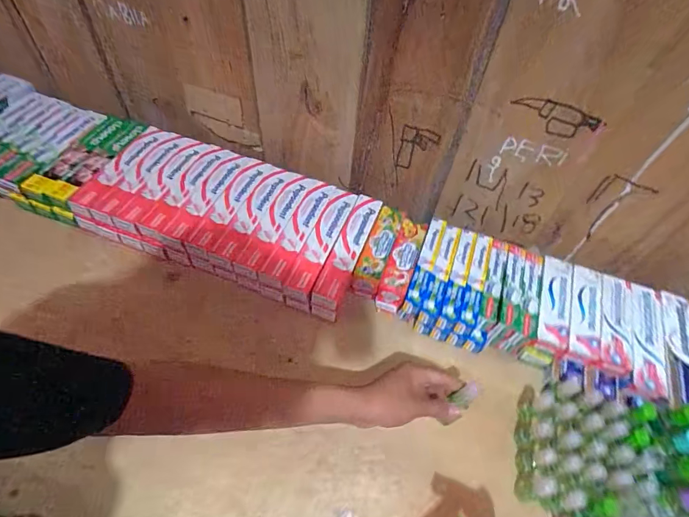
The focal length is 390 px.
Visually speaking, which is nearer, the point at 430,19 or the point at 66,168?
the point at 430,19

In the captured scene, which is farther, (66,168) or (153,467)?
(66,168)

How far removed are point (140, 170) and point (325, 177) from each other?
1.128ft

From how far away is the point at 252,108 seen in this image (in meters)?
0.757

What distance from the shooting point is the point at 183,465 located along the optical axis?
518 mm

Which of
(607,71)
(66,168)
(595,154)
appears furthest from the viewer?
(66,168)

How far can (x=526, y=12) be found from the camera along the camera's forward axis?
1.637ft

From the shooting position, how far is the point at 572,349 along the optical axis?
577mm

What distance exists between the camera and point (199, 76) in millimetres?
746

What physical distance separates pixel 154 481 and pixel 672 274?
870 millimetres

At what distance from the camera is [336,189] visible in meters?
0.727

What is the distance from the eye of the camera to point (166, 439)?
0.532 metres

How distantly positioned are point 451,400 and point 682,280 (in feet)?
1.678

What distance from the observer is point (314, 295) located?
608 millimetres

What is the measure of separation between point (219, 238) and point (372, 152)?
0.997ft

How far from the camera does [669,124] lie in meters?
0.517

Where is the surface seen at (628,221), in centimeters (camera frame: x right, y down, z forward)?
(46.3, -6.1, 63.9)

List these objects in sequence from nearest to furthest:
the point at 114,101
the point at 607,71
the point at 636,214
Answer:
1. the point at 607,71
2. the point at 636,214
3. the point at 114,101

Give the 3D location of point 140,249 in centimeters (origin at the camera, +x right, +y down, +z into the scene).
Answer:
(-35.9, -1.7, 69.0)

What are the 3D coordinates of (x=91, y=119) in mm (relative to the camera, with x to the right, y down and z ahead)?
(-507, -278, 784)

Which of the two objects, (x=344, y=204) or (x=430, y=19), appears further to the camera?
(x=344, y=204)

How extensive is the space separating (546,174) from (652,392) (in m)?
0.350

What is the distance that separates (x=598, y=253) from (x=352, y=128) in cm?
49.1
